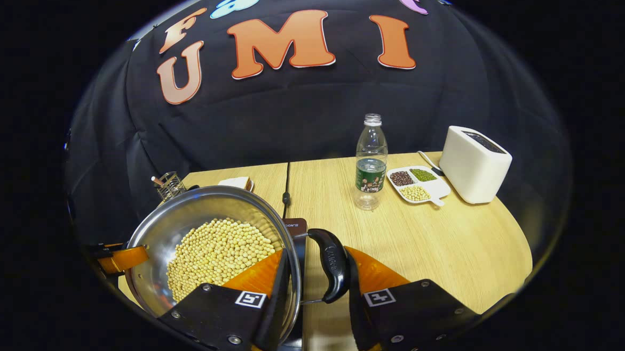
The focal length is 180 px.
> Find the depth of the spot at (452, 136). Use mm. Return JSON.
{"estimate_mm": 355}
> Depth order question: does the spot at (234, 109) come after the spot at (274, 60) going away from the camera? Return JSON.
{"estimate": true}
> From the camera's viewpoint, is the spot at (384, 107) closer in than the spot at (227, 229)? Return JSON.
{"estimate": false}
